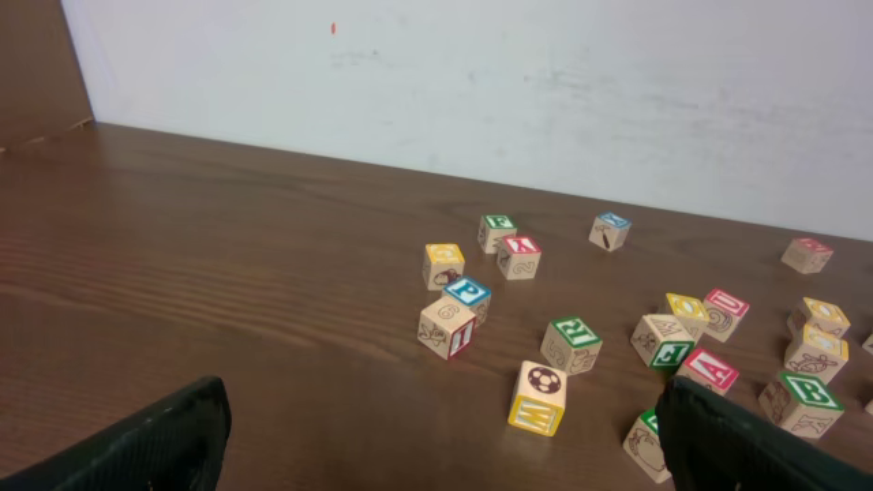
Query: If the gripper were to line up with the yellow-faced cube seen at (540, 383), would it shift left or right?
Result: Right
Query: Ignoring left-right and up-down, how far ahead of the fingers along the gripper's axis is the yellow-faced cube seen at (540, 383)?
Result: 14.1 cm
Query: Hey, is the ball cube seen at (570, 341) within 34 cm of your fingertips right now?
Result: Yes
